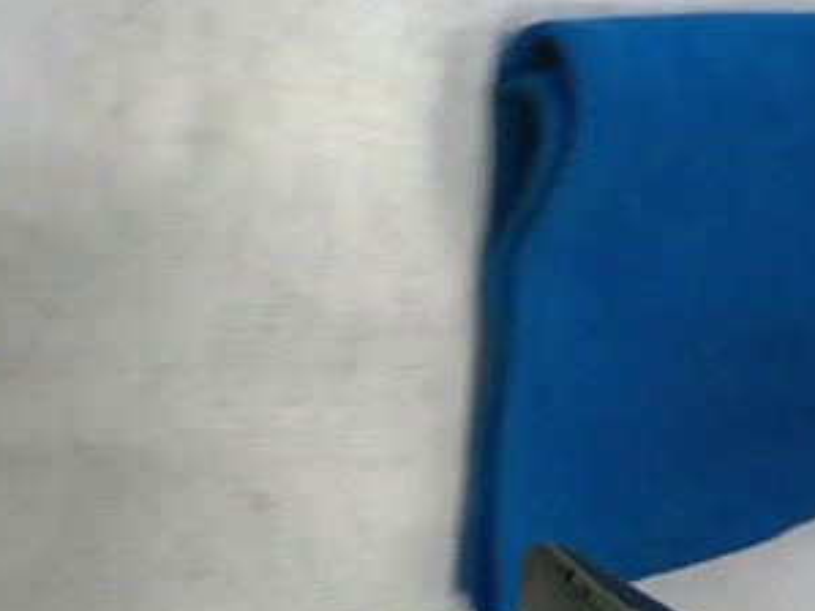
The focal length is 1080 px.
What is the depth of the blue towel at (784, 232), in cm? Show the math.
True span ≈ 17.4 cm
Endpoints: (763, 539), (800, 14)
Apparent span = √((800 − 763)² + (539 − 14)²) = 526 px
Distance from the camera = focal length × true span ÷ apparent span = 1080 × 17.4 ÷ 526 = 35.7 cm
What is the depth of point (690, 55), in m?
0.282
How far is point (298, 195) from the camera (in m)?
0.248
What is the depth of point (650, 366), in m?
0.321
